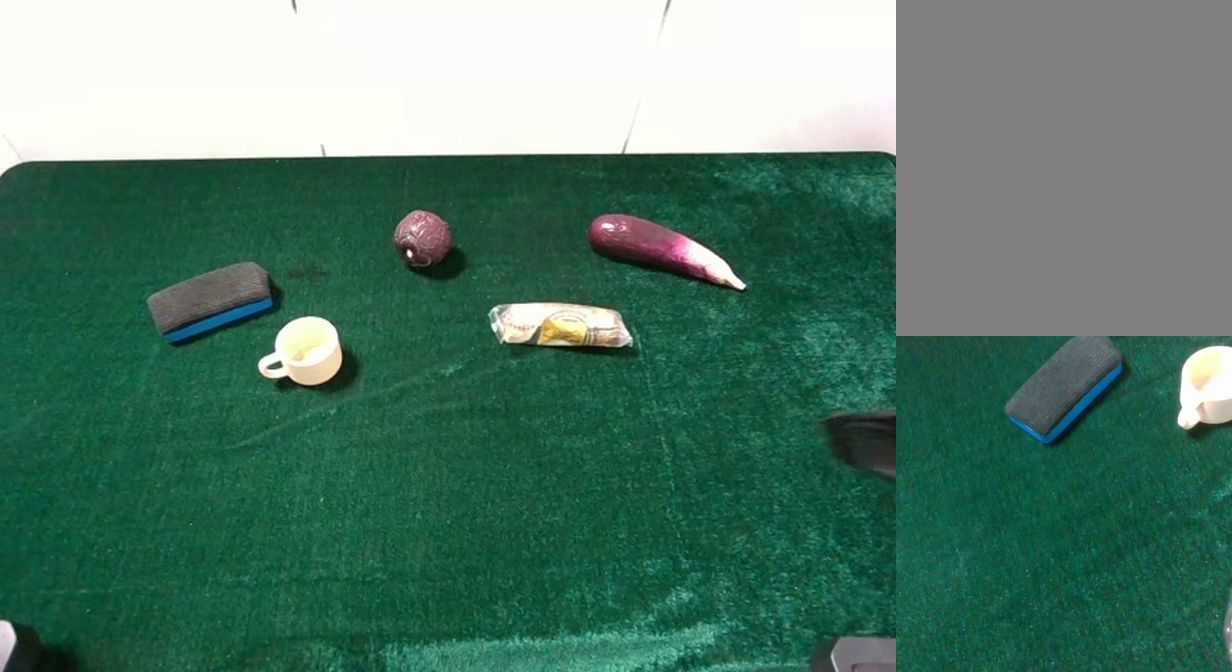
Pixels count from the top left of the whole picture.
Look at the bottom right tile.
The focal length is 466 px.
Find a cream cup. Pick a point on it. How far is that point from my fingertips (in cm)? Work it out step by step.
Where the fingertips would meet: at (1041, 603), depth ≈ 12.4 cm
Cream cup: at (1215, 384), depth ≈ 39.1 cm
Forward = object depth − fingertip depth = 39.1 − 12.4 = 26.7 cm
Right of the fingertips ≈ 15.1 cm
Down from the fingertips ≈ -11.8 cm
Straight-line distance = √(forward² + right² + down²) = √(26.7² + 15.1² + (-11.8)²) = 32.9 cm
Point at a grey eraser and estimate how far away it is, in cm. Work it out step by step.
Location: (1065, 388)
Edge pixels: (1044, 363), (1087, 406)
Span in the image = √((1087 − 1044)² + (406 − 363)²) = 61 px
Physical span ≈ 5.7 cm
Depth = focal length × physical span / span in the image = 466 × 5.7 / 61 = 43.5 cm
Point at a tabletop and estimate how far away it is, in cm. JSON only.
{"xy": [971, 534], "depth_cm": 38.1}
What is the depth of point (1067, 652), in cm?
31.9
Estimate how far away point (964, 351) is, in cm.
49.3
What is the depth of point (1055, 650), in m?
0.321
